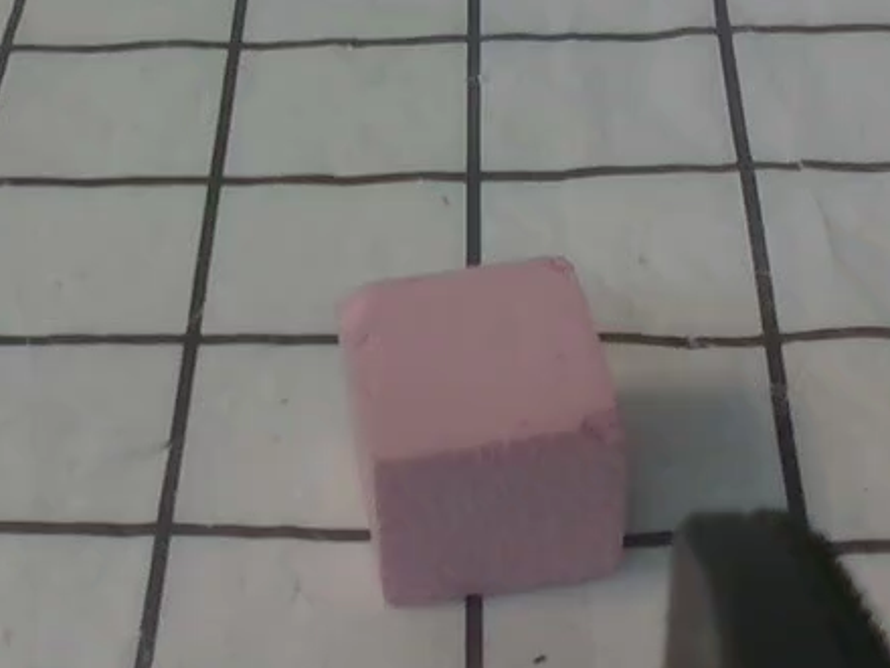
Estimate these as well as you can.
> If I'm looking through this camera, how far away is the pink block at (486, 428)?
24.5 centimeters
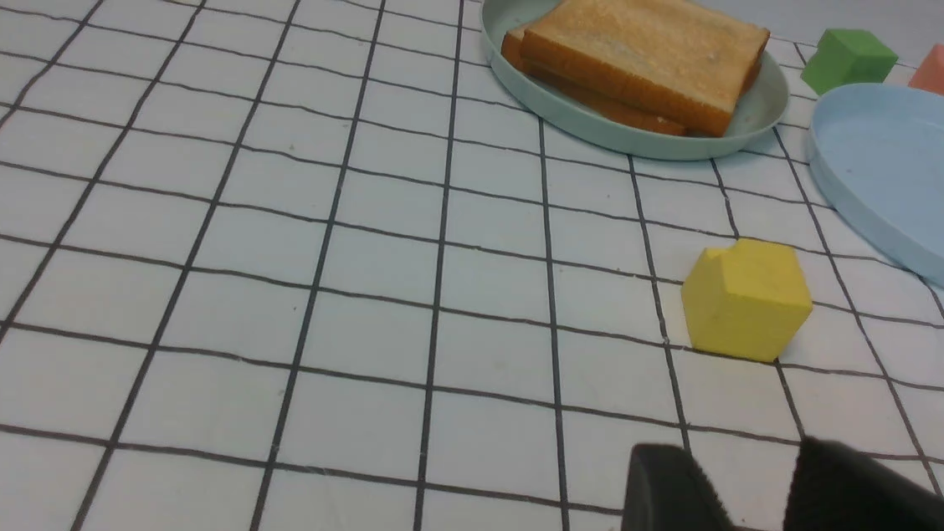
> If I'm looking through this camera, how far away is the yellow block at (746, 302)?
28.9 centimeters
